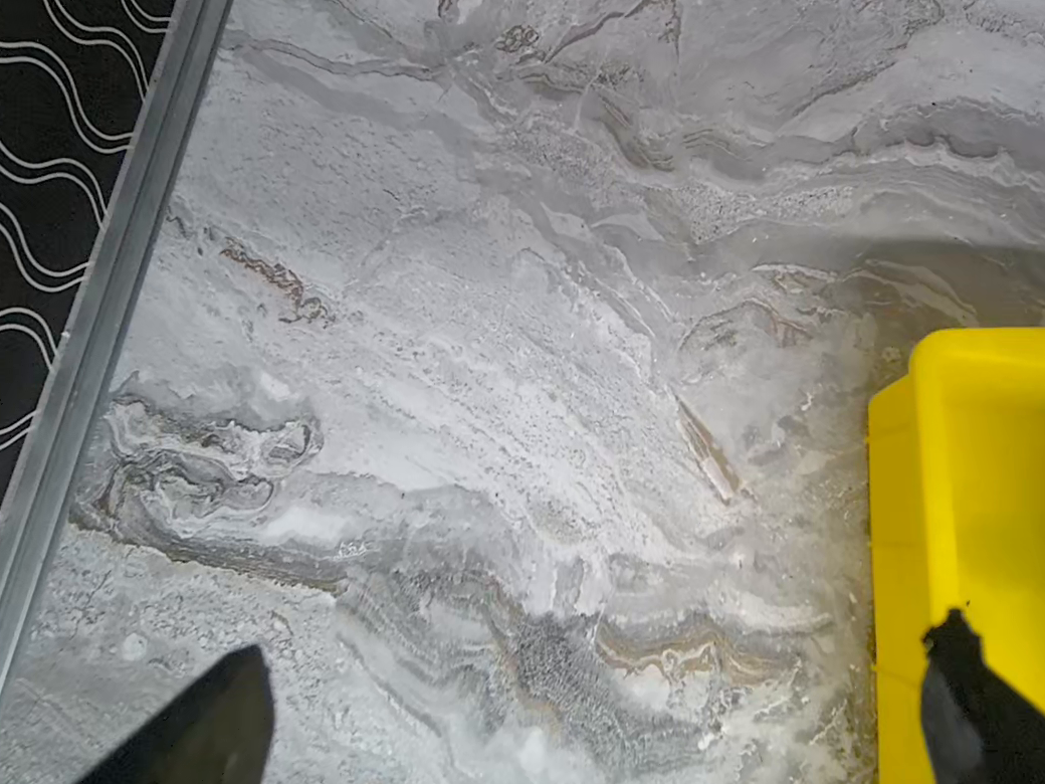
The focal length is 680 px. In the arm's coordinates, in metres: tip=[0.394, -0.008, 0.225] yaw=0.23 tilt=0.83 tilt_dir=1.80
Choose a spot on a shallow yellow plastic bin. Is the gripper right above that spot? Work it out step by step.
Shallow yellow plastic bin: at (1001, 521)
Spot straight below the gripper: (607, 625)
Error right in the picture ≈ 0.180 m
Error up in the picture ≈ 0.041 m
Picture right, in the arm's axes = (cos(yaw), sin(yaw)) = (cos(0.23), sin(0.23)) = (0.974, 0.228)
Picture up, in the arm's axes = (-sin(yaw), cos(yaw)) = (-0.228, 0.974)
Move = error right × picture right + error up × picture up = 0.180 × (0.974, 0.228) + 0.041 × (-0.228, 0.974) = (0.166, 0.081) m
Target = tip + move = (0.394, -0.008) + (0.166, 0.081) = (0.560, 0.073) m
Length of the move = √(0.166² + 0.081²) = 0.185 m
Lined up (within 0.02 m)? 0.185 ≥ 0.02, so no
